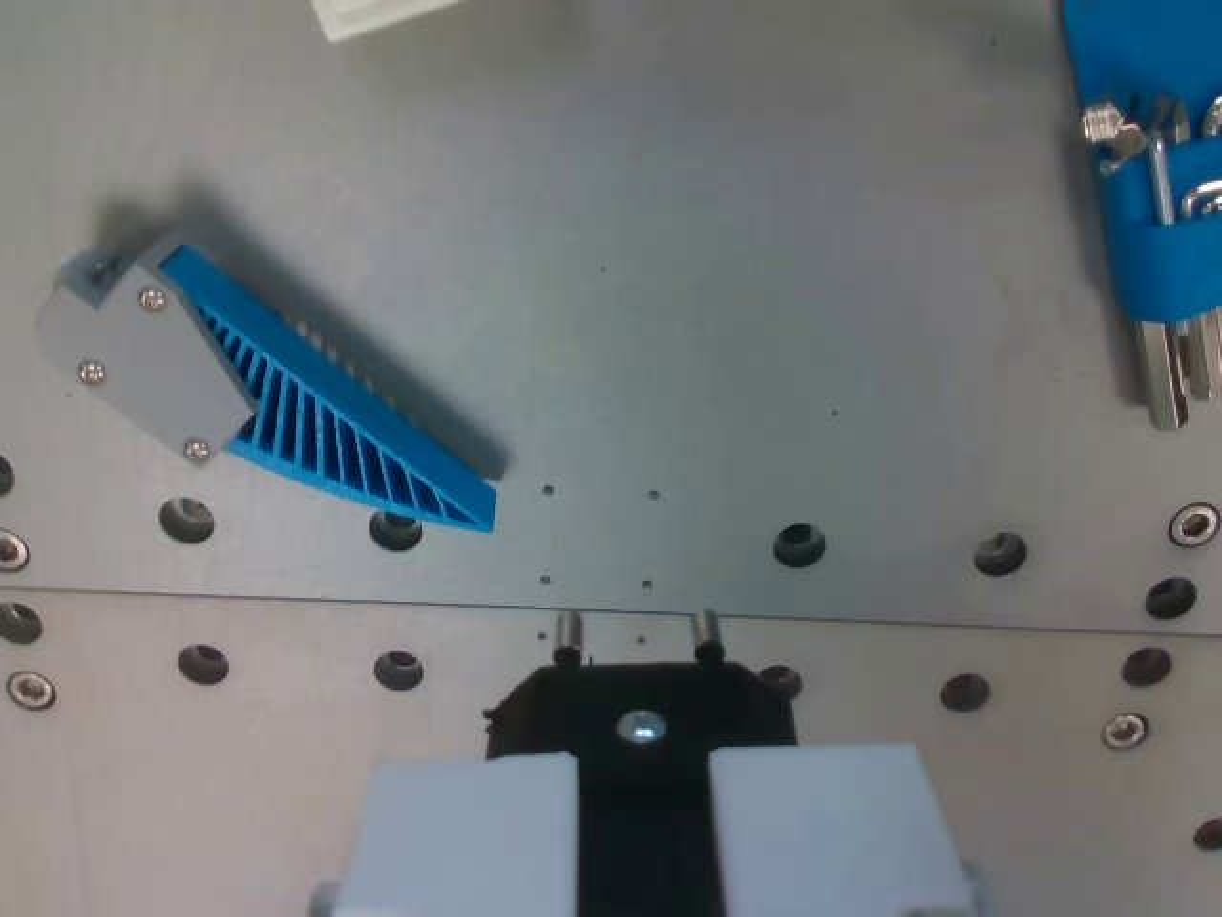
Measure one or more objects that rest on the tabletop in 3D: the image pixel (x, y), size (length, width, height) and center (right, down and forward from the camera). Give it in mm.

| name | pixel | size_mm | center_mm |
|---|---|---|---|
| blue tool holder | [314, 425] | [120, 35, 34] | [-91, -14, 363] |

